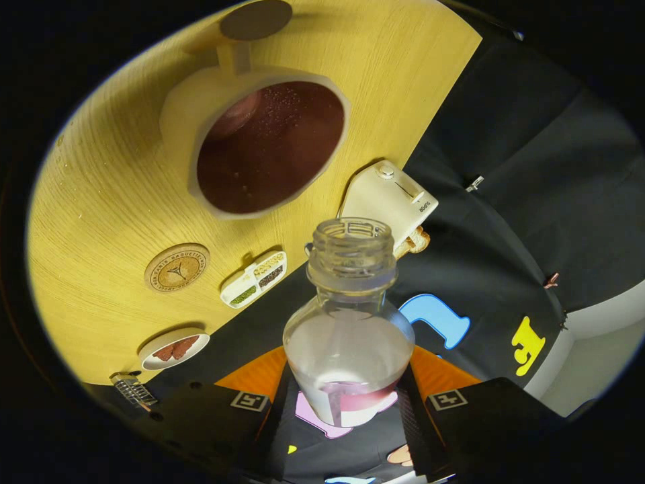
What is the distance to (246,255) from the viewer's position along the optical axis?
1.170ft

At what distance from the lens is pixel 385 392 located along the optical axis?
0.278 ft

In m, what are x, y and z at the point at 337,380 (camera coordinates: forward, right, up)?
(0.077, 0.004, -0.068)

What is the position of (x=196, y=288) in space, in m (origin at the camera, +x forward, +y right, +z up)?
(0.296, -0.198, -0.078)

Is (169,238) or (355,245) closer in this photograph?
(355,245)

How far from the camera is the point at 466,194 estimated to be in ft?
2.893

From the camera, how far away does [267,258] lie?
38.4cm

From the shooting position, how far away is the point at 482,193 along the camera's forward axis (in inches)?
33.97

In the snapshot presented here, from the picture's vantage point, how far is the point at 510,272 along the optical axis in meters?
0.746

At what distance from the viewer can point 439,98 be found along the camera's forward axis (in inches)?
13.73

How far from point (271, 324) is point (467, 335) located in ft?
2.389

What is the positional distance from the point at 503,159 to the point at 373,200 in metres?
0.854

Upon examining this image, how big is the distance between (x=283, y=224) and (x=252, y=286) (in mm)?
150

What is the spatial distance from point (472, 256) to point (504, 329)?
0.429 meters

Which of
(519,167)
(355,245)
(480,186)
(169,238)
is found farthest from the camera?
(480,186)

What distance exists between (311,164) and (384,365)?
0.398 ft

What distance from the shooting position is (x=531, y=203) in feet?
2.252

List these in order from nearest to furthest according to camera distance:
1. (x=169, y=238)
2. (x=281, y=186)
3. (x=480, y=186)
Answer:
(x=281, y=186) → (x=169, y=238) → (x=480, y=186)

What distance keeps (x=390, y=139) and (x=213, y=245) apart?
38.9cm

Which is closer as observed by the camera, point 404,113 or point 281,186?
point 281,186

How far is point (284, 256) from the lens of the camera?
0.438 meters

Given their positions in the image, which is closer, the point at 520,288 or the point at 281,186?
the point at 281,186

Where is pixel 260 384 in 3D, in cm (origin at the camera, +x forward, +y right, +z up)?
(8.2, -3.3, -7.7)
